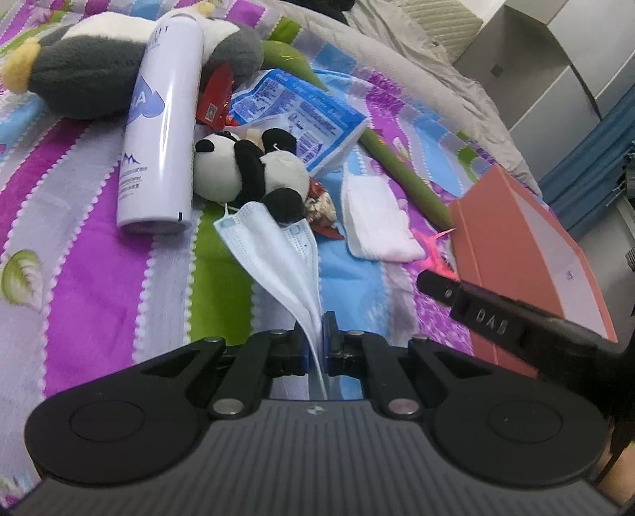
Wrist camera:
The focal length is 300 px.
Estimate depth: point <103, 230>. 18.4 cm
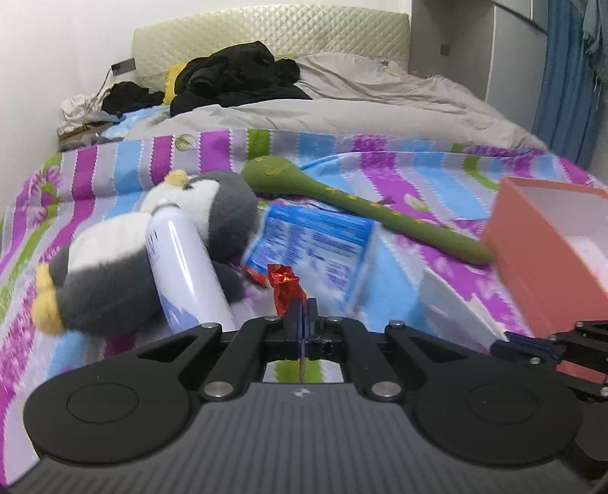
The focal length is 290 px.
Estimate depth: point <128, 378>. 5.5 cm
